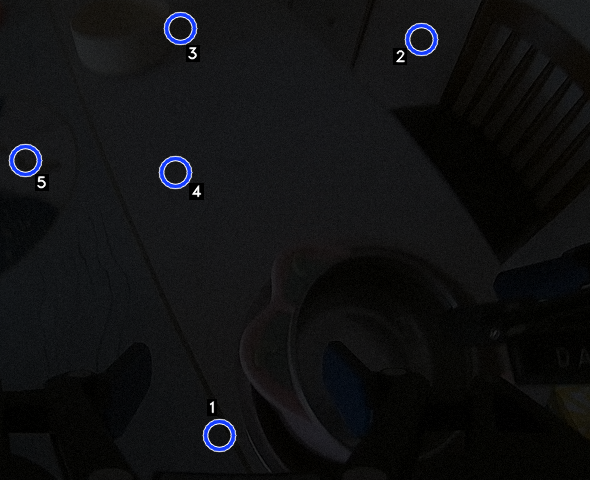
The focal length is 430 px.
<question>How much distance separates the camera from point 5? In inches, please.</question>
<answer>13.4 inches</answer>
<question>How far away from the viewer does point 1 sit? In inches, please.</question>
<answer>10.2 inches</answer>
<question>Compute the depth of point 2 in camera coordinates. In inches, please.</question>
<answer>43.7 inches</answer>
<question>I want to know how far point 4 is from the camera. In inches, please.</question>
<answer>14.3 inches</answer>
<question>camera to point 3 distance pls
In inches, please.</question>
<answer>19.1 inches</answer>
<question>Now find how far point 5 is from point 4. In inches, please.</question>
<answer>5.8 inches</answer>
